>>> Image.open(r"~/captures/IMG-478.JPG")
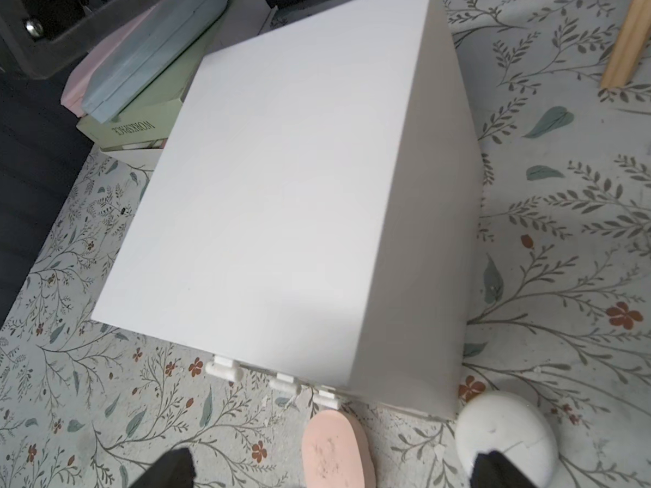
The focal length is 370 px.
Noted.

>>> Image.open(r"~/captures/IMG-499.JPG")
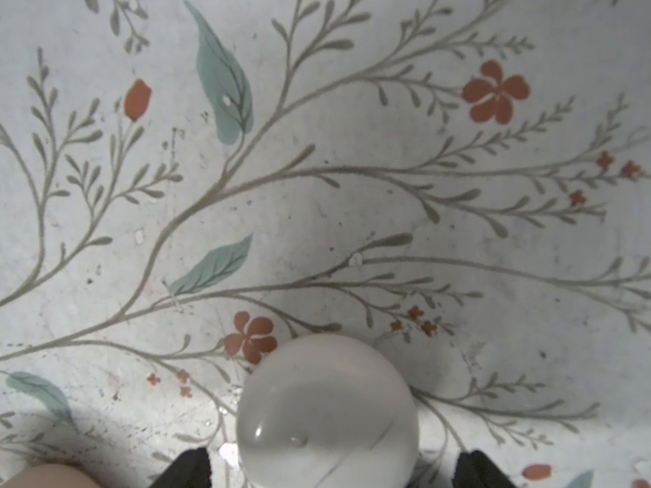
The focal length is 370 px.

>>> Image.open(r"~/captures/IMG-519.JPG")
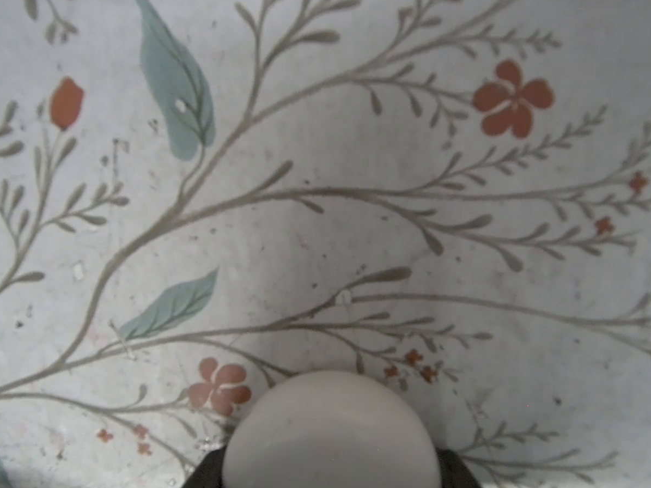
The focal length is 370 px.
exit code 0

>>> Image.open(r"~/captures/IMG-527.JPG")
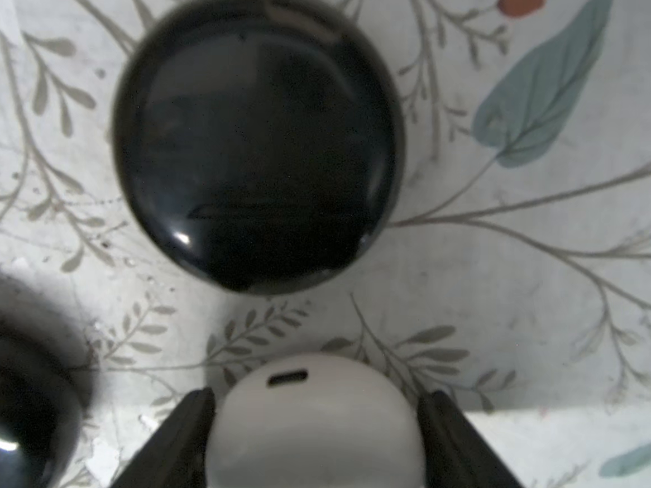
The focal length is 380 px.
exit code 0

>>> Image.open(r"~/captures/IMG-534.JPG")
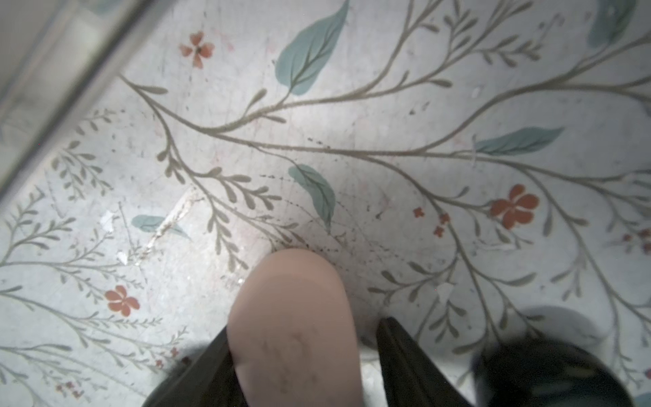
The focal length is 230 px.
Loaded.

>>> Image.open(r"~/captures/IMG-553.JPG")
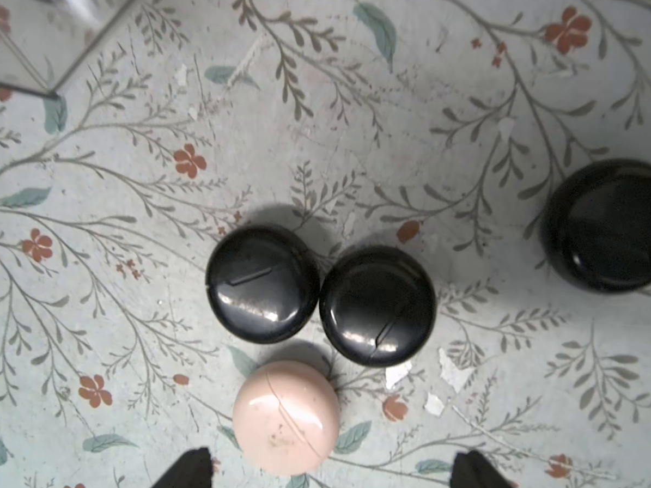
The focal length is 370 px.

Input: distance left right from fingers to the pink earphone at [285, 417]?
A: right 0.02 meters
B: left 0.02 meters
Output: B
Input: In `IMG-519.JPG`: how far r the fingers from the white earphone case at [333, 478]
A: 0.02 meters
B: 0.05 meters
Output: A
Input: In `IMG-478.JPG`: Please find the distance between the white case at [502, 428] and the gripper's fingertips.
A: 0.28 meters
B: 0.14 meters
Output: B
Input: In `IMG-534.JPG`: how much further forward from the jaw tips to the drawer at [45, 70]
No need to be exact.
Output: 0.03 meters
